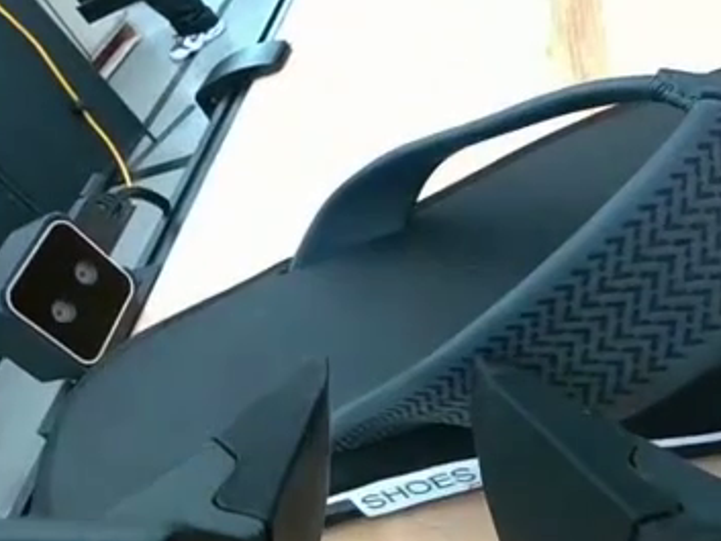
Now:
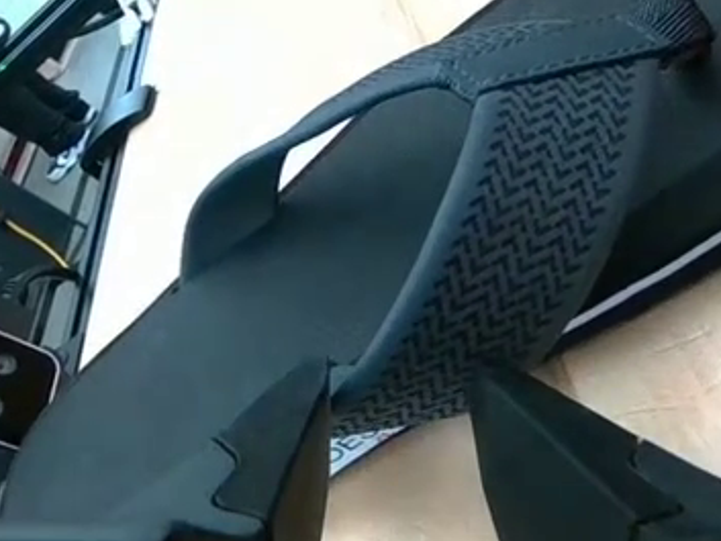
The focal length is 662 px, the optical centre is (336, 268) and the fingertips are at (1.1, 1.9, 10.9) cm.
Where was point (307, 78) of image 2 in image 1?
[448, 97]
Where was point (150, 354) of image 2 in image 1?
[236, 325]
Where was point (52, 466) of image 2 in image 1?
[102, 419]
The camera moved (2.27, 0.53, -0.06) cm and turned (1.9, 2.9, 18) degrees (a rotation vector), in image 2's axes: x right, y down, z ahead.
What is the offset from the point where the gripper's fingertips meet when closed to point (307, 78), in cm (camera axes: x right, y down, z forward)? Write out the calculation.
Match in image 1: (448, 97)
Lens distortion: small
Corrected for the turn = (448, 97) rotated by (-1.9, -2.9, -18) degrees = (360, 100)
Parallax in x = 360 - 307 = 53 px
Pixels from centre = 360 - 336 = 24 px
Depth = (focal length × move right - pixels from centre × move ahead) / parallax = (662 × 2.27 - 24 × (-0.06)) / 53 = (1502.74 - (-1.44)) / 53 = 1504.18 / 53 = 28.4 cm
Right of the camera = (x - centre x) × depth / focal length = (307 - 336) × 28.4 / 662 = -1.2 cm
Down from the camera = (y - centre y) × depth / focal length = (78 - 268) × 28.4 / 662 = -8.2 cm
From the fingertips = (right, down, depth) - fingertips = (-1.2, -8.2, 28.4) - (1.1, 1.9, 10.9) = (-2.3, -10.1, 17.5) cm
Between the fingers? no
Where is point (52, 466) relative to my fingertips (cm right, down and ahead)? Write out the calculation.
Match in image 1: (102, 419)
Lens distortion: small
Corrected for the turn = (102, 419) rotated by (-1.9, -2.9, -18) degrees = (125, 517)
Parallax in x = 125 - 52 = 73 px
Pixels from centre = 125 - 336 = -211 px
Depth = (focal length × move right - pixels from centre × move ahead) / parallax = (662 × 2.27 - (-211) × (-0.06)) / 73 = (1502.74 - 12.66) / 73 = 1490.08 / 73 = 20.4 cm
Right of the camera = (x - centre x) × depth / focal length = (52 - 336) × 20.4 / 662 = -8.8 cm
Down from the camera = (y - centre y) × depth / focal length = (466 - 268) × 20.4 / 662 = 6.1 cm
From the fingertips = (right, down, depth) - fingertips = (-8.8, 6.1, 20.4) - (1.1, 1.9, 10.9) = (-9.9, 4.2, 9.5) cm
Between the fingers? no
